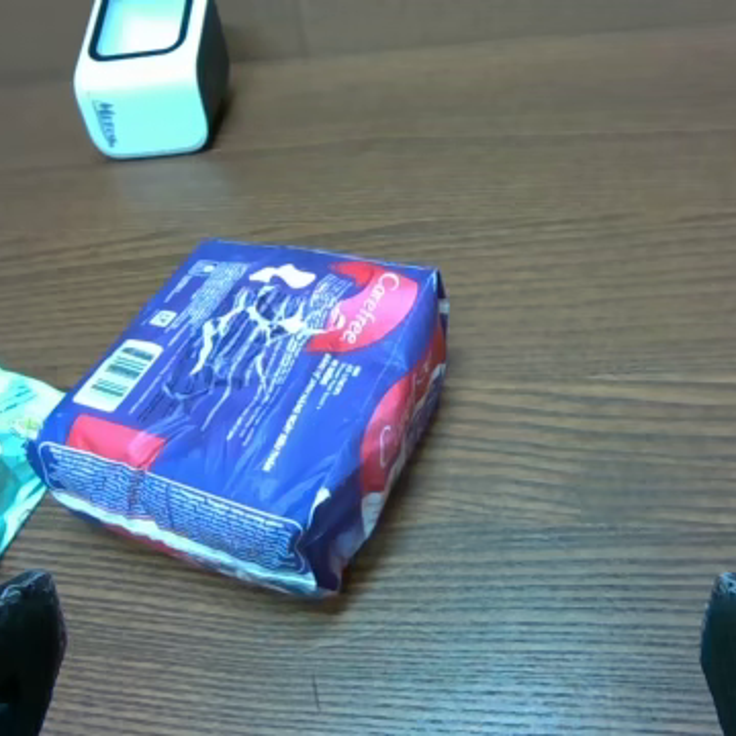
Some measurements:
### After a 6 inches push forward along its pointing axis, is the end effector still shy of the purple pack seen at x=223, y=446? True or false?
False

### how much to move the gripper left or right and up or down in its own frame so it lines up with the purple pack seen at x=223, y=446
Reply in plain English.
The in-plane displacement from the gripper axis to the purple pack seen at x=223, y=446 amounts to 2.0 inches to the left and 1.7 inches down.

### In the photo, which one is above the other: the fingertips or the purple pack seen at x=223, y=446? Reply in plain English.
In the photo, the purple pack seen at x=223, y=446 is above the fingertips.

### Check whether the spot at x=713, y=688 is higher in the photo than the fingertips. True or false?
False.

